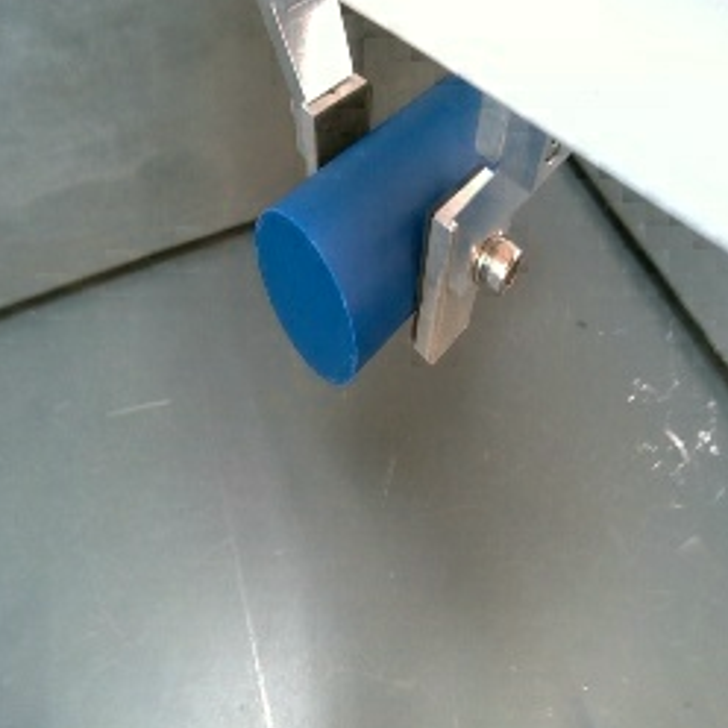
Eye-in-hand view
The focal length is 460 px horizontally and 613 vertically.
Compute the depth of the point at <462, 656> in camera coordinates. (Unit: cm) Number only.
18.0
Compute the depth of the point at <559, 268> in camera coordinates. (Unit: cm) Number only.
26.7
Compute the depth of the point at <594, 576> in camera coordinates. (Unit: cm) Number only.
19.4
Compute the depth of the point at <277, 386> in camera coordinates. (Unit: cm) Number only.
22.9
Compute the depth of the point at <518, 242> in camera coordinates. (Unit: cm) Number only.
27.5
